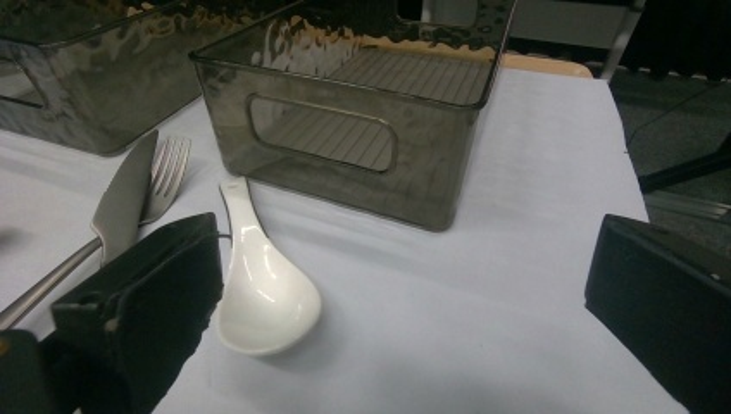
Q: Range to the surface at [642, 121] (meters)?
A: 1.464 m
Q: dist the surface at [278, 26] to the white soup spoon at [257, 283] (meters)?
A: 0.191 m
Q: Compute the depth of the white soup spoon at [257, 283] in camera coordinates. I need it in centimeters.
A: 17.1 cm
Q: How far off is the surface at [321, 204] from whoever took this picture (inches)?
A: 8.8 in
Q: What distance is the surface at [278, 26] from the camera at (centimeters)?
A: 26.7 cm
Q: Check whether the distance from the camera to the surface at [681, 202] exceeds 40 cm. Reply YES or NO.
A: YES
